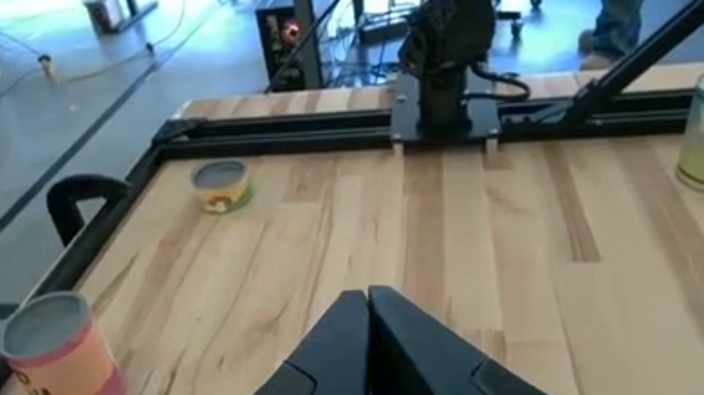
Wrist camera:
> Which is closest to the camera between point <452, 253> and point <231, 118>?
point <452, 253>
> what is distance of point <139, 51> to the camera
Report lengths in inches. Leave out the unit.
149.1
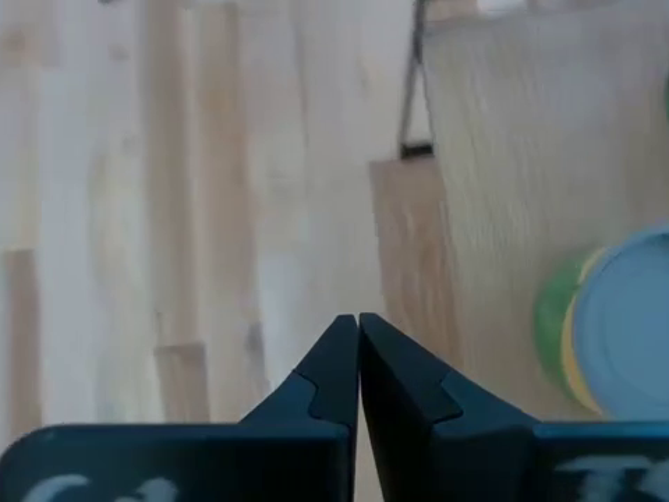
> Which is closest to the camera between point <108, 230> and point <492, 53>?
point <492, 53>
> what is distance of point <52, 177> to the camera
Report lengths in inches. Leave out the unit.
13.8
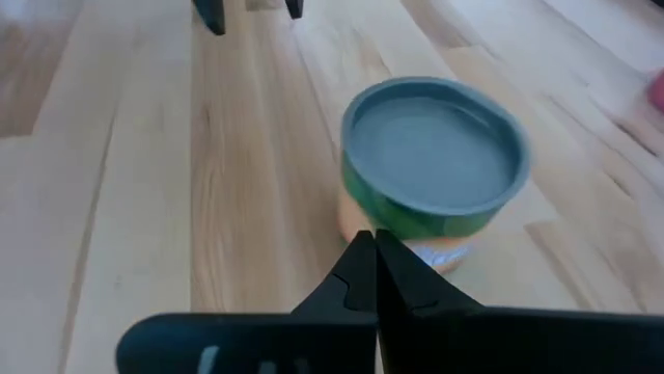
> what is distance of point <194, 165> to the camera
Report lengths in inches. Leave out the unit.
7.3
